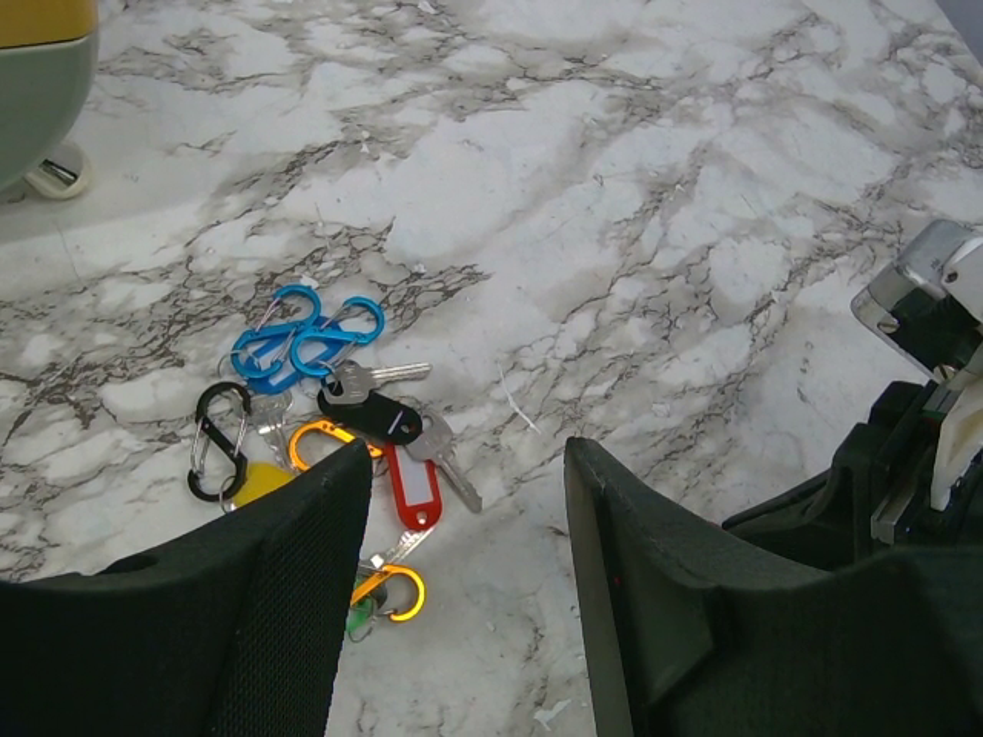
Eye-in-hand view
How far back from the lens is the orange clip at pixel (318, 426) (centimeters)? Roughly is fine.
The orange clip at pixel (318, 426) sits about 26 cm away.
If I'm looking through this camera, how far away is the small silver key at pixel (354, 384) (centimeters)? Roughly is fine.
It's roughly 27 cm from the lens.
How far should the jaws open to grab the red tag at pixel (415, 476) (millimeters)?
Just about 20 mm.
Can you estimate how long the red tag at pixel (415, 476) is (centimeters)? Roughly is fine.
It measures roughly 3 cm.
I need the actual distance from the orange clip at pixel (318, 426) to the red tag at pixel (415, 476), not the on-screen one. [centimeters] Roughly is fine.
About 5 cm, straight-line.
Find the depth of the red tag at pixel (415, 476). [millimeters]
Close to 270 mm.
